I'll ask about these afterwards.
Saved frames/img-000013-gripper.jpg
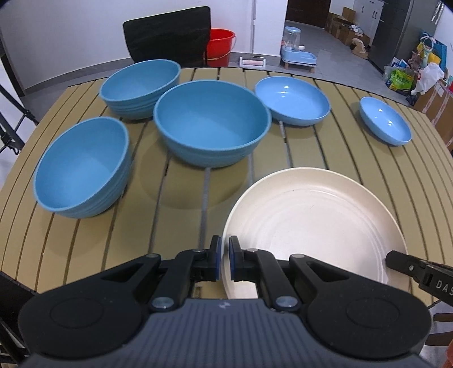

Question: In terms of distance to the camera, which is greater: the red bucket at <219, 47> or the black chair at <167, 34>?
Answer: red bucket

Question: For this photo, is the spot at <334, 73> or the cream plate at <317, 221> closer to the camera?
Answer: cream plate at <317, 221>

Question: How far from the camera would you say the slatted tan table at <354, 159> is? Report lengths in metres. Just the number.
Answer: 0.318

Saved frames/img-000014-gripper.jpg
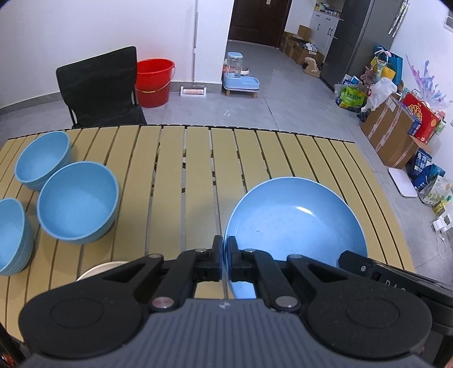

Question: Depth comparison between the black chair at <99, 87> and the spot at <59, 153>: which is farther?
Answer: black chair at <99, 87>

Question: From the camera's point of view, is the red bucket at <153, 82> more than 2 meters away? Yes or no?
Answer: No

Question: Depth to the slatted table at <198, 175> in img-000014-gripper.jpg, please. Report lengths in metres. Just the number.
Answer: 0.418

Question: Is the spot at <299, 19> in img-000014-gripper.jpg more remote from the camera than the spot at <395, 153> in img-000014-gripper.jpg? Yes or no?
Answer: Yes

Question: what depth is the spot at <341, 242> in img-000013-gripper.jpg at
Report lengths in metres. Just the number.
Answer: 0.185

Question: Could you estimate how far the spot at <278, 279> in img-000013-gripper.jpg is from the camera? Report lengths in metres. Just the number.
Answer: 0.072

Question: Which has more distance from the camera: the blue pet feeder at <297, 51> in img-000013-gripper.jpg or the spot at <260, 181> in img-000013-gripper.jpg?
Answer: blue pet feeder at <297, 51> in img-000013-gripper.jpg

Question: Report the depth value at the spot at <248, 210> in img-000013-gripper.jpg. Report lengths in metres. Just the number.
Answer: 0.181

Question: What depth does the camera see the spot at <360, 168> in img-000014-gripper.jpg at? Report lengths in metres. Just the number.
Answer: 0.523

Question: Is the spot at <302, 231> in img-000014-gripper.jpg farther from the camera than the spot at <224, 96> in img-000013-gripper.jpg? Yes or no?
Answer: No

